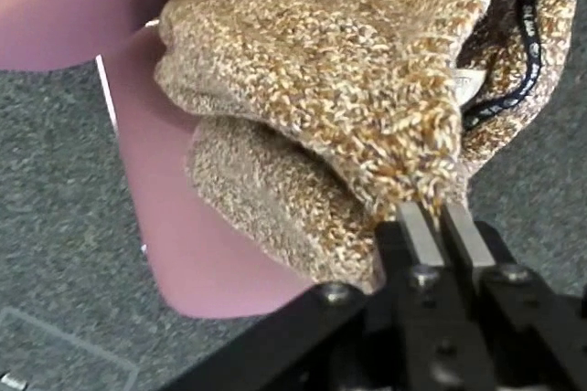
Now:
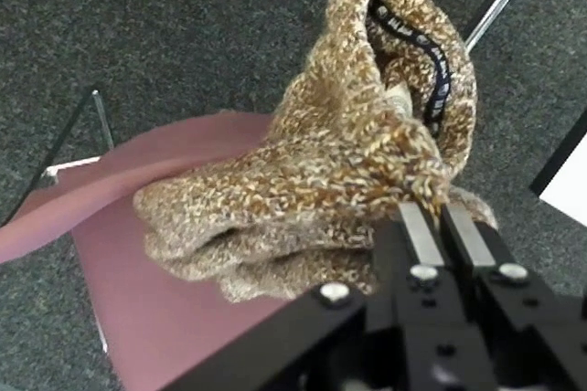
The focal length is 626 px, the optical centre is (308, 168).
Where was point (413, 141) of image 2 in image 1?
moved
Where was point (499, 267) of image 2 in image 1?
on the gripper
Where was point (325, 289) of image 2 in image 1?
on the gripper
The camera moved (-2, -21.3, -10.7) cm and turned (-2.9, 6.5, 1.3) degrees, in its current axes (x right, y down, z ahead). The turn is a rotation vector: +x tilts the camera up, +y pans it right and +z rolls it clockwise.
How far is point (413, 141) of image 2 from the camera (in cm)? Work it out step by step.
In image 1: it moved, so can't triangulate
Depth by eye ~ 16.6 cm
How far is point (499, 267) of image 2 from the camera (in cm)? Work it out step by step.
In image 1: it moves with the camera, so can't triangulate
Depth by eye ~ 12.6 cm
